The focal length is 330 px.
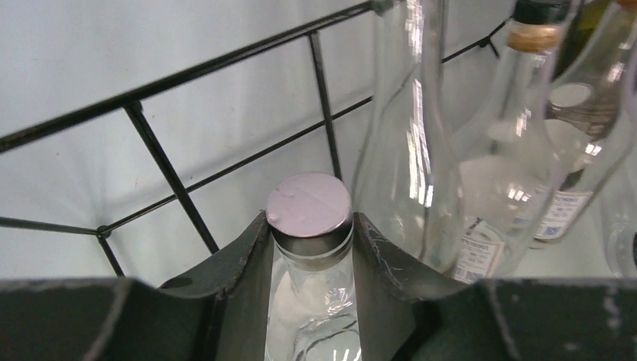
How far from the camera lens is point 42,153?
29.0 centimetres

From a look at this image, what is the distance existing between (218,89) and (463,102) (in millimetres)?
306

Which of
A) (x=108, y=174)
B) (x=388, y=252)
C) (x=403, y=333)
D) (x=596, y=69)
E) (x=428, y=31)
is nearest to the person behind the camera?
(x=403, y=333)

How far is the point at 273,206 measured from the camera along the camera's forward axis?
0.12 metres

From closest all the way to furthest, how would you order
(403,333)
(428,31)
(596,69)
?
(403,333)
(428,31)
(596,69)

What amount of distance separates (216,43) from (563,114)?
14.12 inches

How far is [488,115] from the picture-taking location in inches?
8.82

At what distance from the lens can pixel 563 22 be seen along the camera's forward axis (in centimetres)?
17.8

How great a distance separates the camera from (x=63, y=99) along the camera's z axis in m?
0.30

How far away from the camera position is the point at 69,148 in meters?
0.30

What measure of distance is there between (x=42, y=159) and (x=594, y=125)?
0.50m

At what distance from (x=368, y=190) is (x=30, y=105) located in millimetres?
312

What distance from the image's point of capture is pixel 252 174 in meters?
0.34

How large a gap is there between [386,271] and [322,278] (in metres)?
0.07

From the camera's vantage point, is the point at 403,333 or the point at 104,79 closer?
the point at 403,333

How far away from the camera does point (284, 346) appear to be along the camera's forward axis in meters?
0.31

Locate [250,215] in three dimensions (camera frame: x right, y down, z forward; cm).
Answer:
(-6.7, 3.5, 32.7)

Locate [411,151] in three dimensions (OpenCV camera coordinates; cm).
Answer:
(5.3, -1.6, 18.6)

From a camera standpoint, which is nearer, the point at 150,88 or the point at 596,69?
the point at 150,88

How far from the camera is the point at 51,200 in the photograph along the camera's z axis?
0.28m

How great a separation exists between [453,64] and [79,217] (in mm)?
456

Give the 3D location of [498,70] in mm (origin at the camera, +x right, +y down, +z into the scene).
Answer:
(115, -70, 207)
